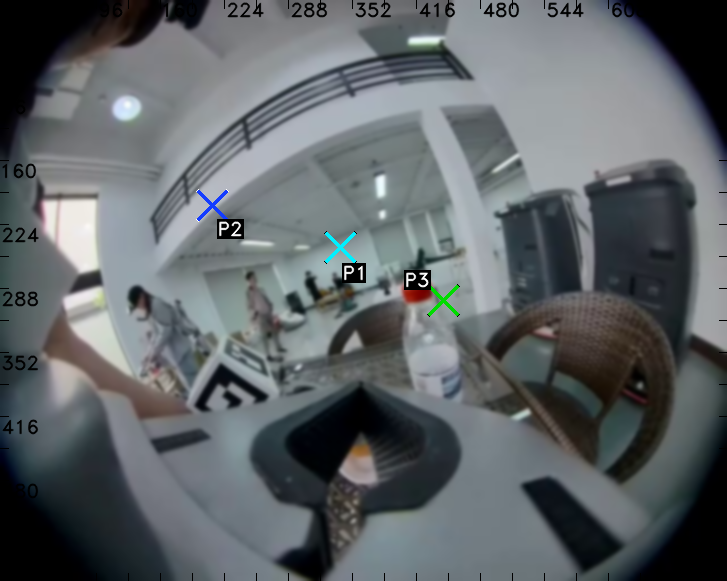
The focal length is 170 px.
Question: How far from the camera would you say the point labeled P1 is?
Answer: 5.03 m

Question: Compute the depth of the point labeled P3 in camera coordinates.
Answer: 3.27 m

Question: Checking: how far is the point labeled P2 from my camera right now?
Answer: 1.67 m

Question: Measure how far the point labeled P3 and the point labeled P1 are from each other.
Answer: 3.28 m

